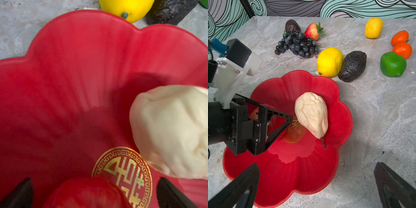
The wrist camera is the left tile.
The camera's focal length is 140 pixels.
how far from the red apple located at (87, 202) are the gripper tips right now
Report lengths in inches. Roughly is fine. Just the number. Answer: 1
